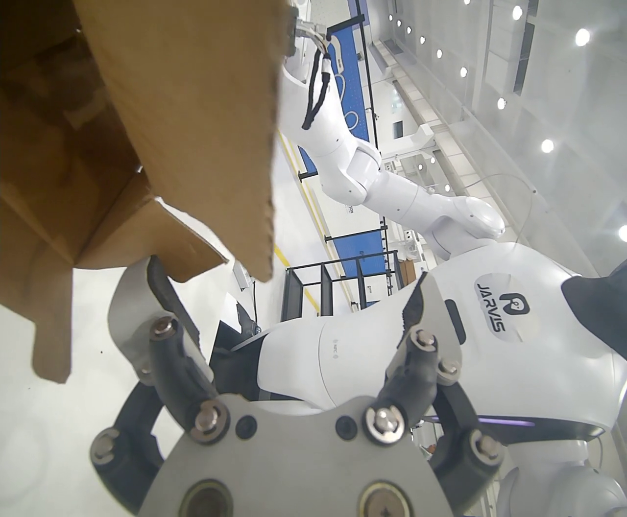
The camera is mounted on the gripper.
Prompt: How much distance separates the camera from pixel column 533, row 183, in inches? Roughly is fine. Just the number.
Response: 132

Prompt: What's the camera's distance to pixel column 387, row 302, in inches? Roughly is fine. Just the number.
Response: 18

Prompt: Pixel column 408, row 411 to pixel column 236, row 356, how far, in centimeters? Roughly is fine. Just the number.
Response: 80

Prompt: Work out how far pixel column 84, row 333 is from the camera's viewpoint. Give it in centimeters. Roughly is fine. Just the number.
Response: 23

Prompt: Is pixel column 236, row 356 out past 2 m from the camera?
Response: No.

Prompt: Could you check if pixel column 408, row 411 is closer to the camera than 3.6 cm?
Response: No.

